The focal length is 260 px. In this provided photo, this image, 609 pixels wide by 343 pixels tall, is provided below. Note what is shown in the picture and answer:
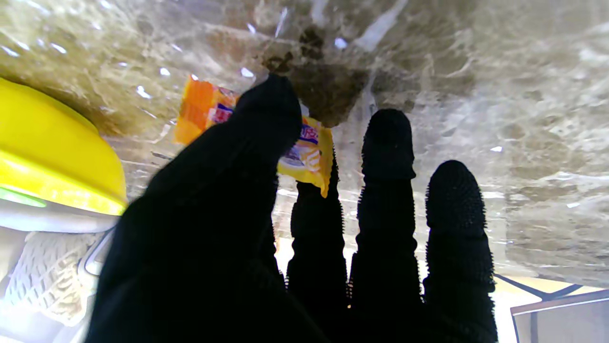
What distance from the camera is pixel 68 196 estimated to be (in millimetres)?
201

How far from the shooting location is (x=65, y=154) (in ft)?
0.443

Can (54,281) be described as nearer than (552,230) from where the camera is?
No

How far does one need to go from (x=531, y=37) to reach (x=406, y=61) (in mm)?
33

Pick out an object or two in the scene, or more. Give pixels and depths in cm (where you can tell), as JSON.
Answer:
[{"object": "yellow dish", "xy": [48, 153], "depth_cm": 12.8}, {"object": "orange-yellow wrapped candy", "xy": [202, 107]}]

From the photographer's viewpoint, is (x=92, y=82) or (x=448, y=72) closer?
(x=448, y=72)

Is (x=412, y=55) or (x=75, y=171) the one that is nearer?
(x=412, y=55)

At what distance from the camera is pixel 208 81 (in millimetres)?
114

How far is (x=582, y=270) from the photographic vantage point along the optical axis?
0.877 ft

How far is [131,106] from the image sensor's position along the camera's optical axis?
0.147m

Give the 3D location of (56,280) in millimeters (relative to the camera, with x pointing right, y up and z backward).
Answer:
(-478, -198, -485)

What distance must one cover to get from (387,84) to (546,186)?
11.2 centimetres

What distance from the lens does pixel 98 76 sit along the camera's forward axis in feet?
0.415

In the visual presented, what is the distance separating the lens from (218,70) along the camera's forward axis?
10.6cm

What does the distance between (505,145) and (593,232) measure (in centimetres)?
13.8

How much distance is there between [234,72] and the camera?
106 mm

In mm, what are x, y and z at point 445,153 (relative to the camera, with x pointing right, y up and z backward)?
(68, 11, -128)

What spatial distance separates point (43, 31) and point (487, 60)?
169 mm
